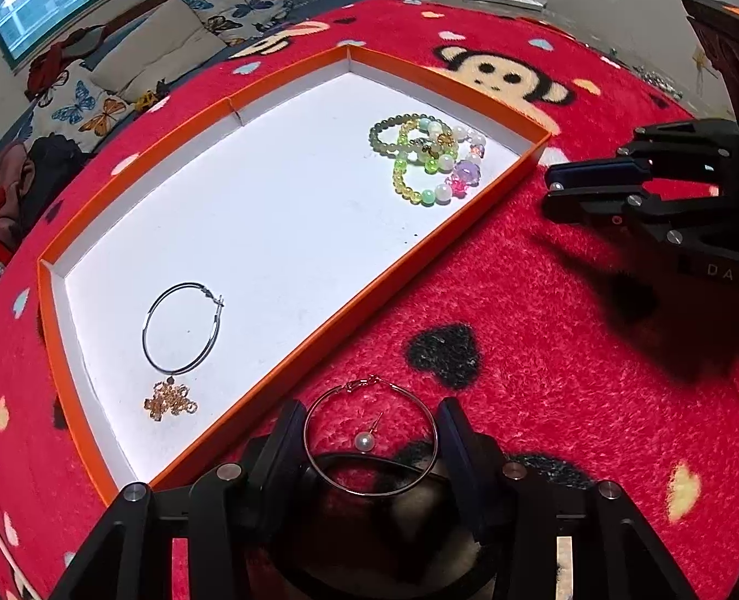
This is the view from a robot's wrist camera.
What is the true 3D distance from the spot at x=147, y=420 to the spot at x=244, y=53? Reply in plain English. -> Straight-line distance, the spot at x=147, y=420 to the spot at x=244, y=53: 407 millimetres.
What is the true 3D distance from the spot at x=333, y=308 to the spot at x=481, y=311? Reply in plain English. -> Straight-line distance, the spot at x=333, y=308 to the spot at x=481, y=311: 67 millimetres.
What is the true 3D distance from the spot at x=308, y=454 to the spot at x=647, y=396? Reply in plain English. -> Straight-line distance, the spot at x=308, y=454 to the spot at x=647, y=396: 162 millimetres.
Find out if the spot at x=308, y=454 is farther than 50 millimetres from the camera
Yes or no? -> Yes.
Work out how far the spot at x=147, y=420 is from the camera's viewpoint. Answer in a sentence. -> The range from the camera to the spot at x=147, y=420 is 130 millimetres.
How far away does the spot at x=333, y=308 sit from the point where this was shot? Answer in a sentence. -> Relative to the camera, the spot at x=333, y=308 sits at a depth of 151 millimetres.
